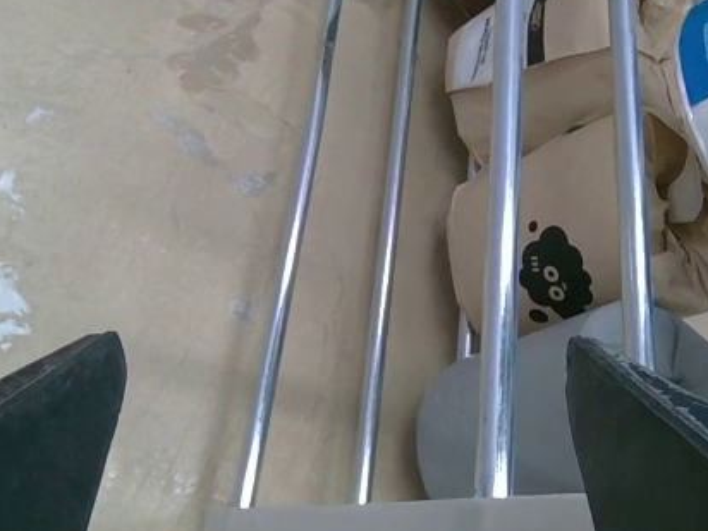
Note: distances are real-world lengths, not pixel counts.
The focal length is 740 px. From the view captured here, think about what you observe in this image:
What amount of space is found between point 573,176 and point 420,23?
0.635ft

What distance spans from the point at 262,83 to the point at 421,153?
112 mm

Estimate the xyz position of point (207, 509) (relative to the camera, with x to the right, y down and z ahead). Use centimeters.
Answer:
(-6.6, 10.9, 34.0)

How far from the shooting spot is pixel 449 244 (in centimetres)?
44.8

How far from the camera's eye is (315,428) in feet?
1.239

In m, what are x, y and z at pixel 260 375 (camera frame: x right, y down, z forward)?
(-0.046, 0.053, 0.369)

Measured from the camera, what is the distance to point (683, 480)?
91 millimetres

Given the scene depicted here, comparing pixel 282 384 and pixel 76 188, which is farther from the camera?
pixel 282 384

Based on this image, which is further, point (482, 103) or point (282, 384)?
point (482, 103)

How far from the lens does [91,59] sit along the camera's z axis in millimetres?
369

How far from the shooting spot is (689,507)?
0.295ft

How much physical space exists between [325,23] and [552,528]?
36.0 cm

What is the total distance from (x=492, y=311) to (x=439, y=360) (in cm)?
22.7

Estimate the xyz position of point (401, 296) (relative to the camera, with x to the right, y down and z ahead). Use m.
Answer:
(0.028, 0.017, 0.428)

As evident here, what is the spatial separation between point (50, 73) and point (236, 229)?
11.7 cm

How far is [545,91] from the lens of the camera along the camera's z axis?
38.4 cm

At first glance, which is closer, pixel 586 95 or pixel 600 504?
pixel 600 504

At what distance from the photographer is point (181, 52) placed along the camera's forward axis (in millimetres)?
397

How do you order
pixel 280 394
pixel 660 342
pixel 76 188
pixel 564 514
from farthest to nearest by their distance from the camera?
pixel 280 394
pixel 76 188
pixel 660 342
pixel 564 514

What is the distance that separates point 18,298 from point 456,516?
0.725ft

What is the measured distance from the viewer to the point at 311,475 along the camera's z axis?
36.9 centimetres

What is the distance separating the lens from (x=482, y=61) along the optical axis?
16.96 inches

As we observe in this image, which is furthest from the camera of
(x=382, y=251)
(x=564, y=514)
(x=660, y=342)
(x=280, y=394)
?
(x=382, y=251)
